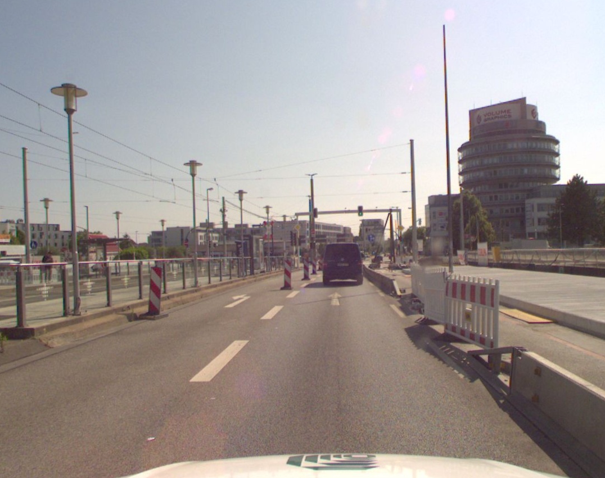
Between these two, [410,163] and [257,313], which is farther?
[410,163]

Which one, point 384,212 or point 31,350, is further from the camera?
point 384,212

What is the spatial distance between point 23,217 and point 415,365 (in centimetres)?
3998

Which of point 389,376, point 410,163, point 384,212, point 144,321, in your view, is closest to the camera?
point 389,376

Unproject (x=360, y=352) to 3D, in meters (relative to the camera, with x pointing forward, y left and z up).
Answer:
(8.06, -0.88, -1.67)

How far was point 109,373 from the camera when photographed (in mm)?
7001

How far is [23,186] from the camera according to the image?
40660 mm

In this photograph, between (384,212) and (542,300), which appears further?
(384,212)

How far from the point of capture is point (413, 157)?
4094 centimetres

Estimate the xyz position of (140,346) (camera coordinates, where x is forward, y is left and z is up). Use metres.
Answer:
(9.03, 2.63, -1.74)

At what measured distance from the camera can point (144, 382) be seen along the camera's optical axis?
21.2 feet

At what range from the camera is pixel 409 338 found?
9.24m

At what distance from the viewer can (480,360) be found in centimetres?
713

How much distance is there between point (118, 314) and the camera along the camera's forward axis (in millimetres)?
12238

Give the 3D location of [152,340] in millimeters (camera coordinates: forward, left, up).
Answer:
(9600, 2602, -1753)

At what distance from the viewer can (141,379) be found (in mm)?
6644

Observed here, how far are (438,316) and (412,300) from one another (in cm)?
565

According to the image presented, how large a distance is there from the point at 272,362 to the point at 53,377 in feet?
9.04

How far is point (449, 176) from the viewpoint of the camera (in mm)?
26294

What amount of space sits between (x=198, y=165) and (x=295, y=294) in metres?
5.89

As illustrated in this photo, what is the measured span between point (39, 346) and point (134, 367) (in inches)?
96.2

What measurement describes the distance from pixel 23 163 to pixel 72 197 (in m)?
33.9

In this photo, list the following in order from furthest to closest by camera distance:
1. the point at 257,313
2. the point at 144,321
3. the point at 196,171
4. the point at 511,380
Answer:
the point at 196,171 > the point at 257,313 > the point at 144,321 > the point at 511,380
